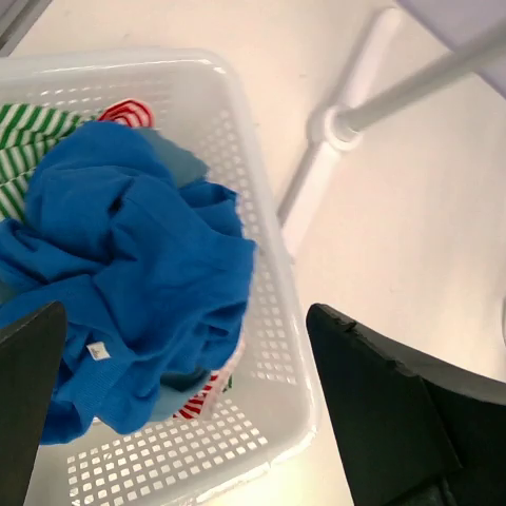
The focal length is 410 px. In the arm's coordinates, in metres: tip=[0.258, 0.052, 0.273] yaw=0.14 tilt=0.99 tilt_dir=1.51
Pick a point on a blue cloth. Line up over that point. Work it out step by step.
Blue cloth: at (146, 260)
Spot straight below the gripper: (138, 302)
Error right in the image ≈ 0.004 m
Error up in the image ≈ 0.027 m
Image right, in the arm's axes = (cos(yaw), sin(yaw)) = (cos(0.14), sin(0.14)) = (0.990, 0.140)
Image up, in the arm's axes = (-sin(yaw), cos(yaw)) = (-0.140, 0.990)
Move = error right × image right + error up × image up = 0.004 × (0.990, 0.140) + 0.027 × (-0.140, 0.990) = (0.000, 0.027) m
Target = tip + move = (0.258, 0.052) + (0.000, 0.027) = (0.258, 0.079) m
Distance to move = √(0.000² + 0.027²) = 0.027 m
Lined up before the move (within 0.02 m)? 0.027 ≥ 0.02, so no
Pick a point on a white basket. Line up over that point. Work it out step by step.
White basket: at (174, 461)
Spot straight below the gripper: (138, 302)
Error right in the image ≈ 0.046 m
Error up in the image ≈ -0.131 m
Image right, in the arm's axes = (cos(yaw), sin(yaw)) = (cos(0.14), sin(0.14)) = (0.990, 0.140)
Image up, in the arm's axes = (-sin(yaw), cos(yaw)) = (-0.140, 0.990)
Move = error right × image right + error up × image up = 0.046 × (0.990, 0.140) + (-0.131) × (-0.140, 0.990) = (0.064, -0.123) m
Target = tip + move = (0.258, 0.052) + (0.064, -0.123) = (0.322, -0.071) m
Distance to move = √(0.064² + (-0.123)²) = 0.139 m
Lined up before the move (within 0.02 m)? 0.139 ≥ 0.02, so no
